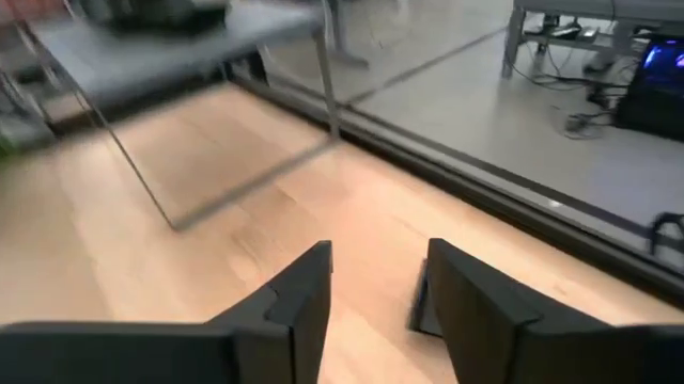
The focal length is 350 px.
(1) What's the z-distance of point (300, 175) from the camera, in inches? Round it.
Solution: 16
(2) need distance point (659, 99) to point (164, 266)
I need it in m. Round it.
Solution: 2.28
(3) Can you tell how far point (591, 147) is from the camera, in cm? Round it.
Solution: 172
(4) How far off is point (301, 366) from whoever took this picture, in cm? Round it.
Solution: 7
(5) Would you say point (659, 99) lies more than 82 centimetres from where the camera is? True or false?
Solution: true
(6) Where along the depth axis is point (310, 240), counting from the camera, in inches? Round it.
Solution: 13
